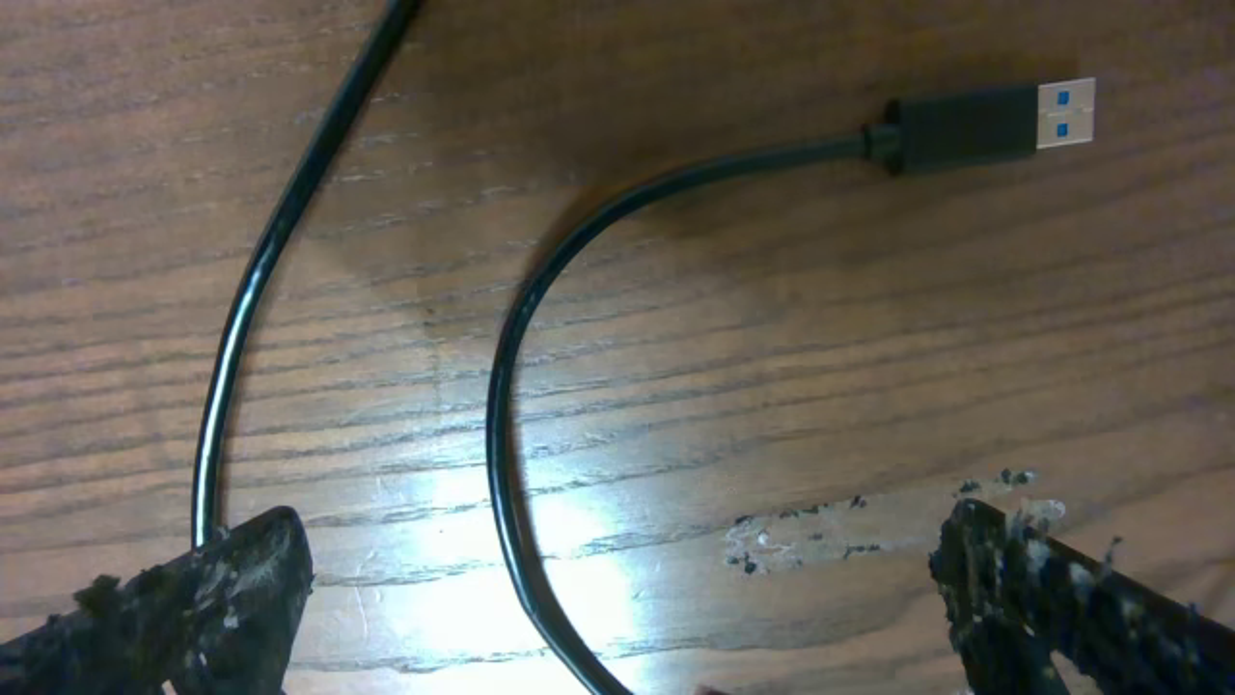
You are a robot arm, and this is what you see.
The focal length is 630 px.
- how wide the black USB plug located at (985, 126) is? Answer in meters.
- 0.013 meters.
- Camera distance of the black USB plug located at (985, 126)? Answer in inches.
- 4.8 inches.
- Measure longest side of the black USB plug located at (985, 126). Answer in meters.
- 0.048 meters.
